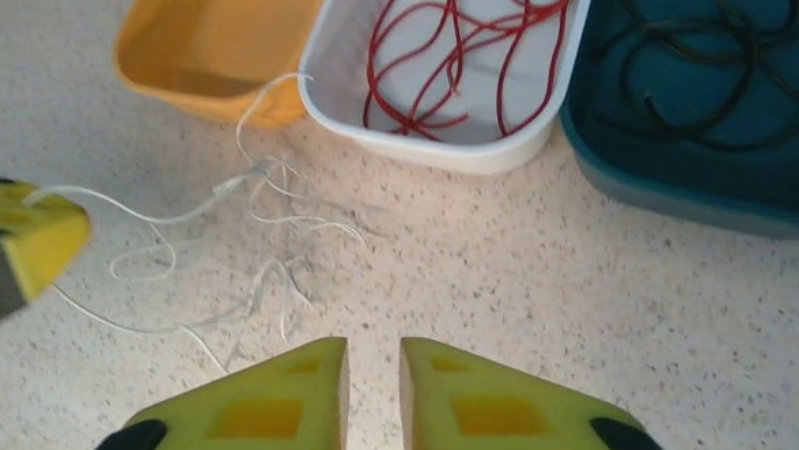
Is 98 centimetres more than the distance from the fingertips to the orange tray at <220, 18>? (yes/no) Yes.
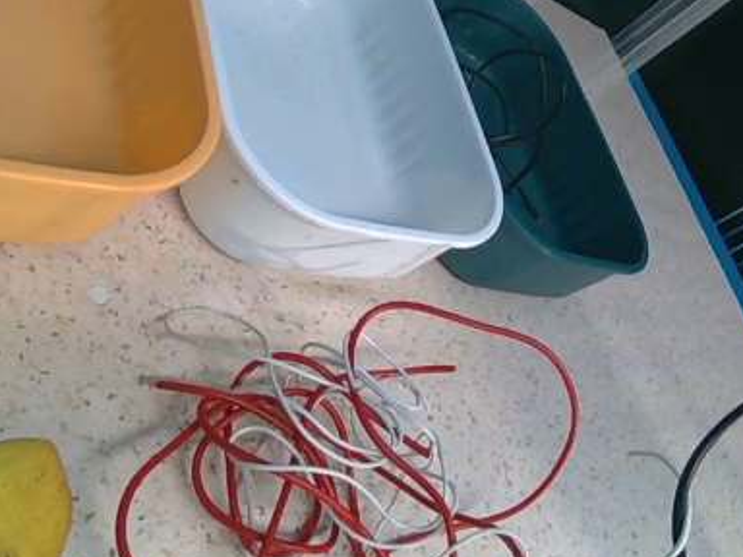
Is 14 centimetres more than the distance from the fingertips to the white bin at <353, 167>? (yes/no) No.
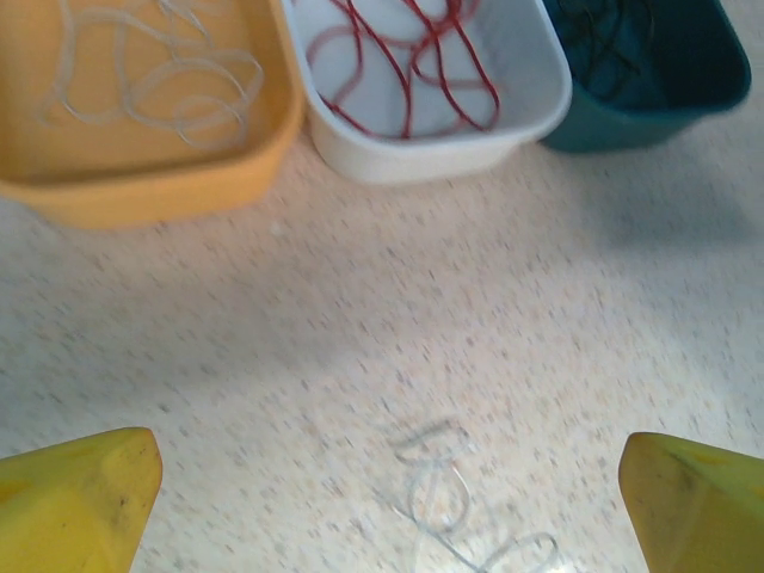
Is 50 centimetres more than the distance from the fingertips to the orange tray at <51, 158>? (yes/no) Yes.
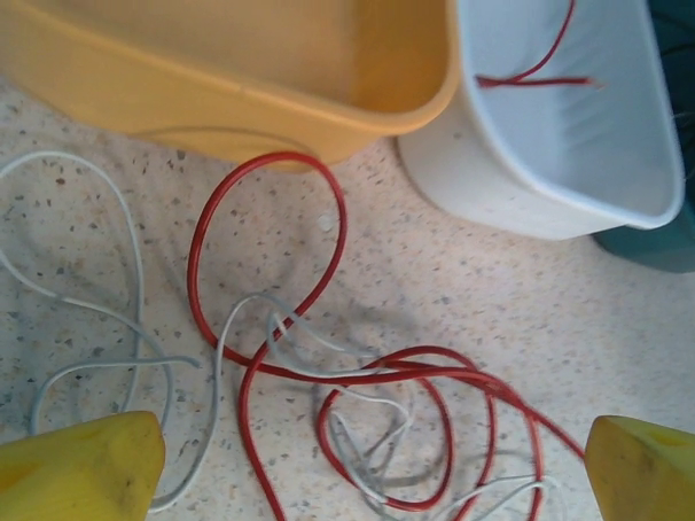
Is 10 centimetres more than the distance from the fingertips to the white bin at <548, 161>? (yes/no) No.
